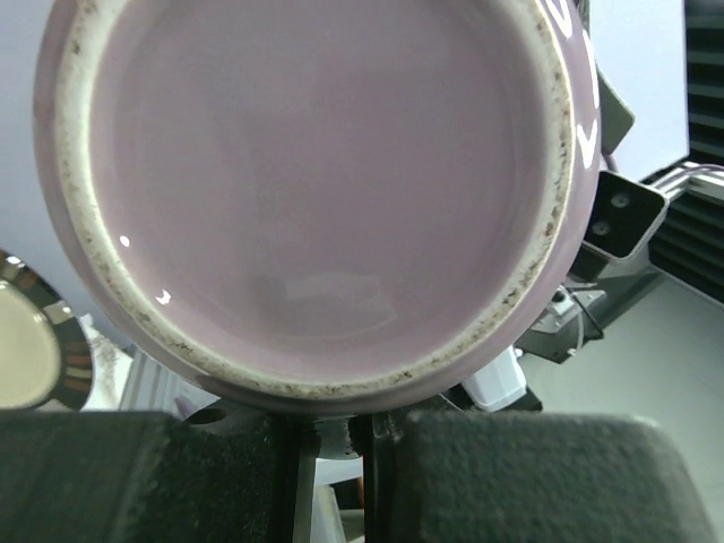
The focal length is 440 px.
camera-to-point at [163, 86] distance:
8.3 cm
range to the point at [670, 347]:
273.8 cm
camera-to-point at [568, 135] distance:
7.8 cm
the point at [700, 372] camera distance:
255.3 cm
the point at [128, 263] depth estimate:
8.0 cm
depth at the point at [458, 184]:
8.7 cm
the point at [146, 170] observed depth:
8.4 cm
